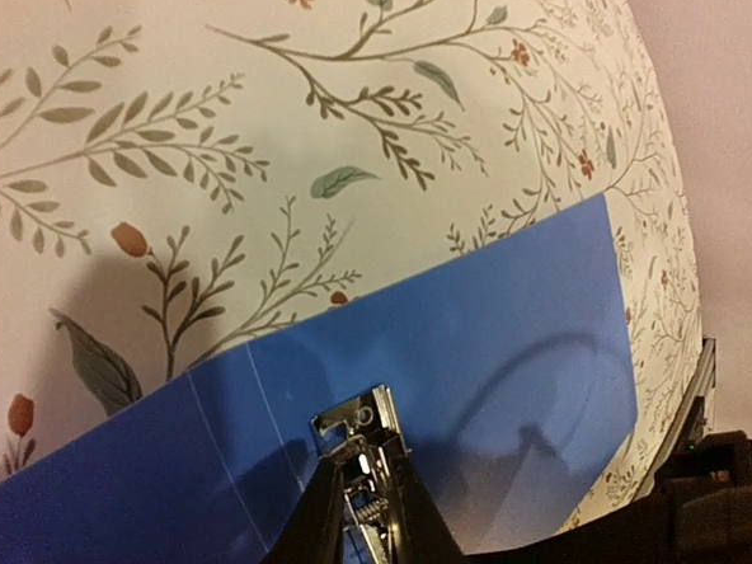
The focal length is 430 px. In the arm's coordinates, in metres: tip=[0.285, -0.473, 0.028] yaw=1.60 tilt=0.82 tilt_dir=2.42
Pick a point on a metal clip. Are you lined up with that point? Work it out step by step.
Metal clip: at (358, 433)
Going straight down, the gripper lands at: (315, 450)
Error right in the image ~ 0.013 m
Error up in the image ~ 0.003 m
Image right, in the arm's axes = (cos(yaw), sin(yaw)) = (cos(1.60), sin(1.60)) = (-0.029, 1.000)
Image up, in the arm's axes = (-sin(yaw), cos(yaw)) = (-1.000, -0.029)
Move = error right * image right + error up * image up = 0.013 * (-0.029, 1.000) + 0.003 * (-1.000, -0.029) = (-0.003, 0.013) m
Target = tip + move = (0.285, -0.473) + (-0.003, 0.013) = (0.282, -0.460) m
Length of the move = sqrt((-0.003)**2 + 0.013**2) = 0.013 m
Lined up (within 0.02 m)? 0.013 < 0.02, so yes
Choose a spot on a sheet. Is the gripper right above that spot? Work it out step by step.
Sheet: at (220, 145)
Going straight down, the gripper lands at: (315, 450)
Error right in the image ~ -0.030 m
Error up in the image ~ 0.081 m
Image right, in the arm's axes = (cos(yaw), sin(yaw)) = (cos(1.60), sin(1.60)) = (-0.029, 1.000)
Image up, in the arm's axes = (-sin(yaw), cos(yaw)) = (-1.000, -0.029)
Move = error right * image right + error up * image up = -0.030 * (-0.029, 1.000) + 0.081 * (-1.000, -0.029) = (-0.080, -0.032) m
Target = tip + move = (0.285, -0.473) + (-0.080, -0.032) = (0.205, -0.505) m
Length of the move = sqrt((-0.080)**2 + (-0.032)**2) = 0.086 m
Lined up (within 0.02 m)? 0.086 >= 0.02, so no
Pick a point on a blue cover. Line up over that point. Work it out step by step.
Blue cover: at (499, 348)
Going straight down, the gripper lands at: (315, 450)
Error right in the image ~ 0.081 m
Error up in the image ~ 0.024 m
Image right, in the arm's axes = (cos(yaw), sin(yaw)) = (cos(1.60), sin(1.60)) = (-0.029, 1.000)
Image up, in the arm's axes = (-sin(yaw), cos(yaw)) = (-1.000, -0.029)
Move = error right * image right + error up * image up = 0.081 * (-0.029, 1.000) + 0.024 * (-1.000, -0.029) = (-0.026, 0.080) m
Target = tip + move = (0.285, -0.473) + (-0.026, 0.080) = (0.259, -0.393) m
Length of the move = sqrt((-0.026)**2 + 0.080**2) = 0.084 m
Lined up before moving (within 0.02 m)? 0.084 >= 0.02, so no
